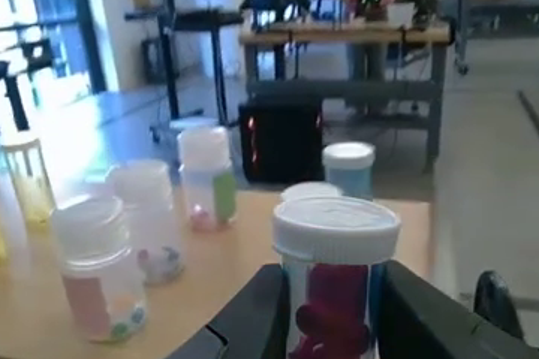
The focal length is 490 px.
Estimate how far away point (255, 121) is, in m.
2.842
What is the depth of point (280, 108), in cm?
276.3
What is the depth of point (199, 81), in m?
4.985
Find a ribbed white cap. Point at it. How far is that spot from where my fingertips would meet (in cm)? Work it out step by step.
Where the fingertips would meet: pixel (334, 282), depth ≈ 10.9 cm
Ribbed white cap: pixel (138, 178), depth ≈ 24.6 cm
Forward = object depth - fingertip depth = 24.6 - 10.9 = 13.7 cm
Right of the fingertips ≈ -8.6 cm
Down from the fingertips ≈ -2.9 cm
Total distance = sqrt(forward^2 + right^2 + down^2) = sqrt(13.7^2 + (-8.6)^2 + (-2.9)^2) = 16.4 cm
